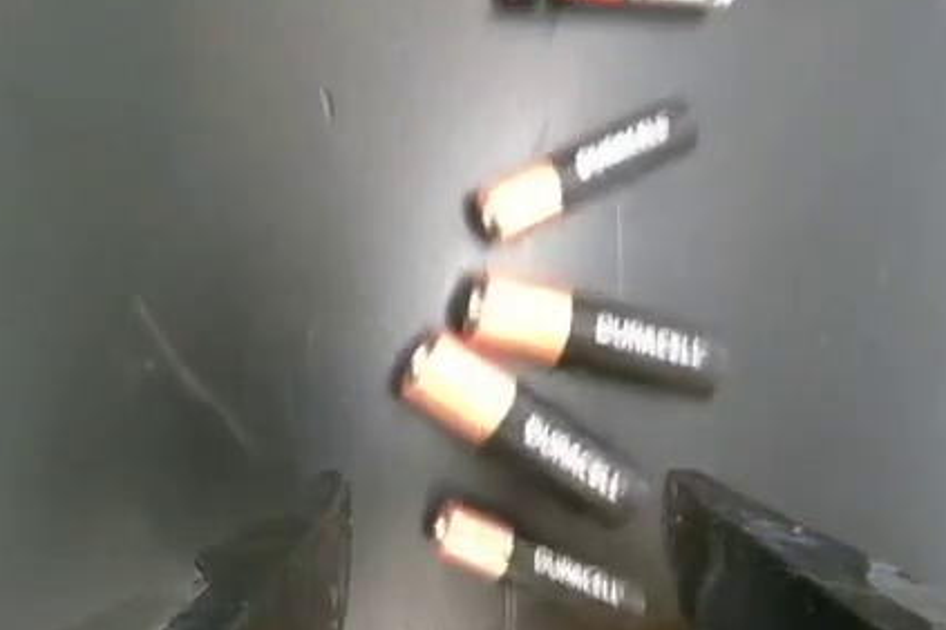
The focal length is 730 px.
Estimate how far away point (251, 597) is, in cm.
6.8
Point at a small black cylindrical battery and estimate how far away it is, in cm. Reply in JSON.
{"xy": [557, 327], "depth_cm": 13.4}
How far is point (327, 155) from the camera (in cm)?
14.0
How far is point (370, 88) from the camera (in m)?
0.14
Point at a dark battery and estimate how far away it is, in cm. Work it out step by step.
Pixel: (622, 150)
Opposite edges: (477, 224), (689, 118)
Apparent span = √((689 - 477)² + (224 - 118)²) = 237 px
Physical span ≈ 4.6 cm
Depth = focal length × physical span / apparent span = 730 × 4.6 / 237 = 14.2 cm
